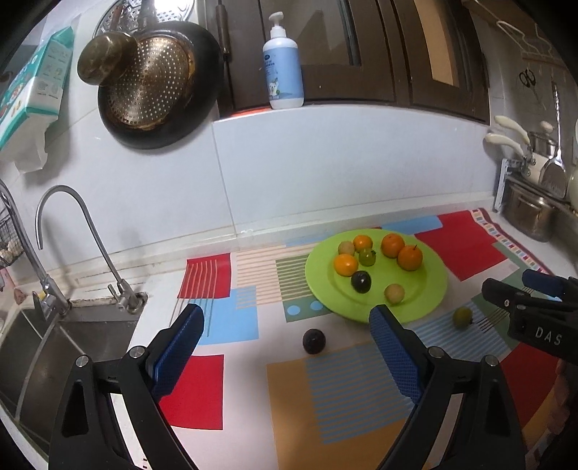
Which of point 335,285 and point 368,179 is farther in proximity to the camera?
point 368,179

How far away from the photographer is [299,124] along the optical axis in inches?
12.34

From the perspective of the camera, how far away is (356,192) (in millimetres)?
387

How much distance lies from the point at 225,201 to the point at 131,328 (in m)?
0.278

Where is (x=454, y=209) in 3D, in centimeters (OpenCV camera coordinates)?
(40.3, -8.7, 41.4)

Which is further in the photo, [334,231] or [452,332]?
[334,231]

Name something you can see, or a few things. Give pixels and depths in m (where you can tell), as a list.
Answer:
- sink [54,347]
- lime-green plate [430,289]: 0.251 m
- patterned mat [246,311]: 0.290 m
- soap bottle [282,62]: 0.258 m
- pan [155,83]: 0.207 m
- green fruit [462,317]: 0.193 m

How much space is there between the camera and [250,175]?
0.347m

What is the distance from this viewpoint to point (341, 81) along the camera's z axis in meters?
0.333

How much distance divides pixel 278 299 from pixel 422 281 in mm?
211

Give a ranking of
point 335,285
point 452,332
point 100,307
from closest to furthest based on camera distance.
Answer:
point 452,332 → point 335,285 → point 100,307

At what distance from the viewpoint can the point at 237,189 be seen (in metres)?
0.355

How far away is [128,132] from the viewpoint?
0.792 feet

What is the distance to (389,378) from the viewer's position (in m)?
0.178

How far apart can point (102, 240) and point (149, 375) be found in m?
0.457

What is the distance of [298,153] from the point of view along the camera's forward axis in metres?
0.338

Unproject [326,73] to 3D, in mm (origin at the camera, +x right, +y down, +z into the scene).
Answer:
(76, -327, 323)
